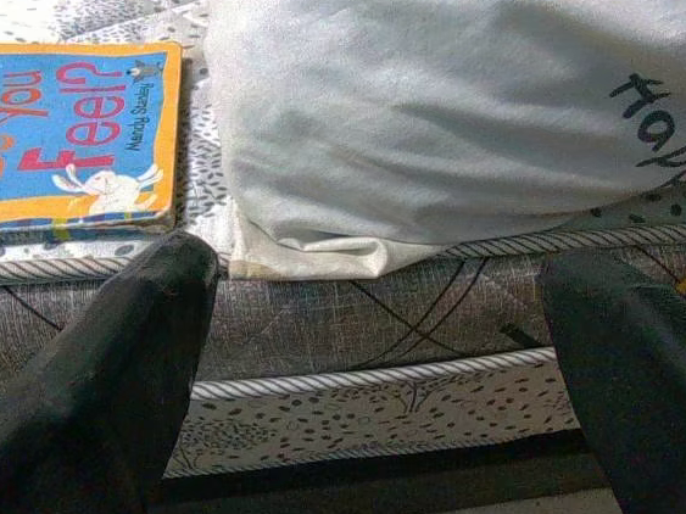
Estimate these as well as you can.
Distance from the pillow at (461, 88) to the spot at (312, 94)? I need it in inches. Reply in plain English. The spot at (312, 94) and the pillow at (461, 88) are 2.2 inches apart.
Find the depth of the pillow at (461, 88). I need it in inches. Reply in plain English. Seen from the camera, the pillow at (461, 88) lies at a depth of 6.9 inches.
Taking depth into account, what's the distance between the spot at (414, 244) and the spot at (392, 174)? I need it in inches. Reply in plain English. Straight-line distance, the spot at (414, 244) to the spot at (392, 174): 1.4 inches.
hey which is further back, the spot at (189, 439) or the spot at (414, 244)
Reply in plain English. As for the spot at (189, 439) and the spot at (414, 244), the farther away is the spot at (189, 439).
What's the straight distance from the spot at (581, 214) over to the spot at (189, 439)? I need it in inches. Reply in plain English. A straight line from the spot at (581, 214) to the spot at (189, 439) would be 10.0 inches long.
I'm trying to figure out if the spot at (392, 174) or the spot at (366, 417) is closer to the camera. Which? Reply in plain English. Of the spot at (392, 174) and the spot at (366, 417), the camera is closer to the spot at (392, 174).
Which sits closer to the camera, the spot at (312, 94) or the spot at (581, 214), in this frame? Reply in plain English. Between the spot at (312, 94) and the spot at (581, 214), the one that comes first in depth is the spot at (312, 94).
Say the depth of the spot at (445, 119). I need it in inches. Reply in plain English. Along the camera's viewing axis, the spot at (445, 119) is 7.2 inches out.
